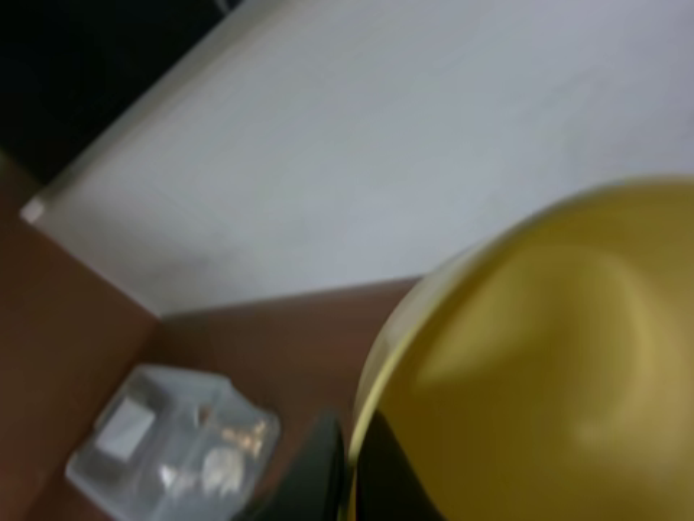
In the comparison between the point at (469, 87) and the point at (292, 268), the closer to the camera is the point at (469, 87).
From the viewpoint of this photo, the point at (256, 411) is 60.3 centimeters away.
The z-distance from the camera to the point at (67, 371) is 101.6 centimeters.
The straight-line distance between the point at (112, 271) and the point at (292, 268) is 54.4 centimeters.
The direct distance between the point at (516, 130) and the point at (469, 87) works out to 6.2 centimeters.
The straight-line distance between the point at (256, 411) and the point at (67, 371) is 64.8 centimeters.
